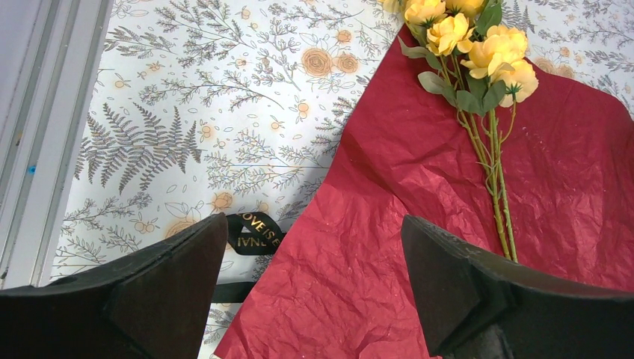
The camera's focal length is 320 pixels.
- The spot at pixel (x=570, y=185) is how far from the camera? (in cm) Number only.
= 44.2
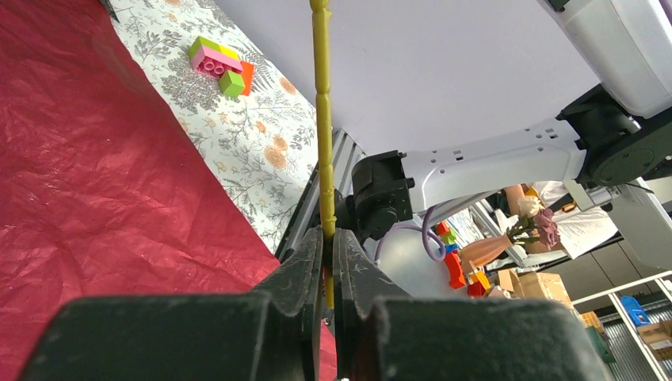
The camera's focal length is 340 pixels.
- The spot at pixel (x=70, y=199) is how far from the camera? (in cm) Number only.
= 26.9
